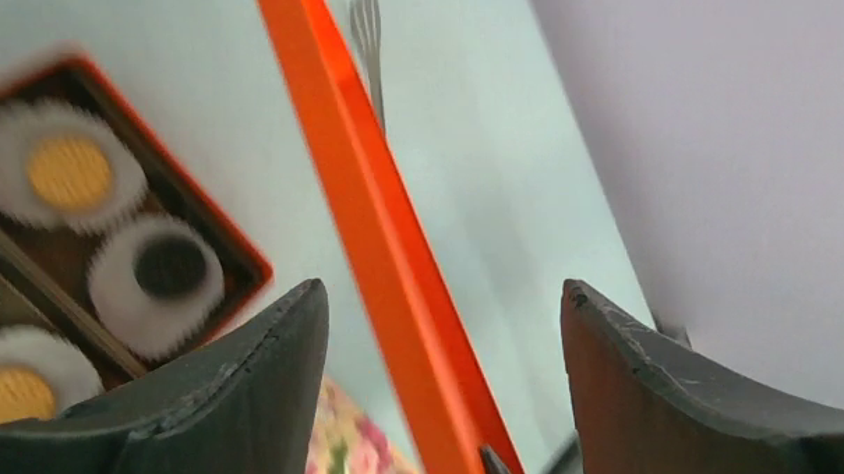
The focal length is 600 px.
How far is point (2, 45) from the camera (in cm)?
38.8
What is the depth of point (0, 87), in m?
0.362
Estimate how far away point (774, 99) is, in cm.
69.9
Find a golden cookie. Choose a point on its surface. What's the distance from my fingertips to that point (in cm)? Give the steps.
Where the fingertips would meet: at (443, 291), depth ≈ 14.9 cm
Golden cookie: at (70, 174), depth ≈ 39.0 cm
Ahead = object depth - fingertip depth = 39.0 - 14.9 = 24.1 cm
Right of the fingertips ≈ -24.7 cm
Down from the fingertips ≈ -4.7 cm
Straight-line distance = √(ahead² + right² + down²) = √(24.1² + (-24.7)² + (-4.7)²) = 34.8 cm
